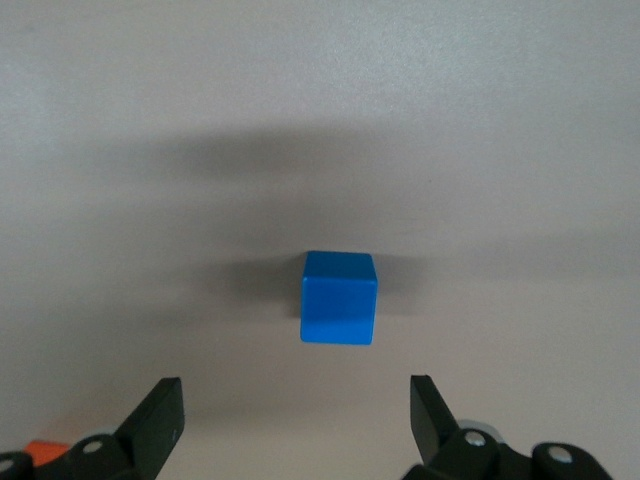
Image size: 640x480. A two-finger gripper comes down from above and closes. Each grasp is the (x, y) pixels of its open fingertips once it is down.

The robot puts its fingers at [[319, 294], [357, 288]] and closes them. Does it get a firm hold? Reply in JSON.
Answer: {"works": false, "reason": "too_narrow"}

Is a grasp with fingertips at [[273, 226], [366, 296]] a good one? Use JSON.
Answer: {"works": false, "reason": "finger_hits_object"}

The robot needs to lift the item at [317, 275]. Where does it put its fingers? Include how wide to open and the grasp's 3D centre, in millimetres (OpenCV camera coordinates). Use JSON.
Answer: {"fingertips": [[289, 290], [385, 293]], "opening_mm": 71, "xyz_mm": [11, 37, 288]}

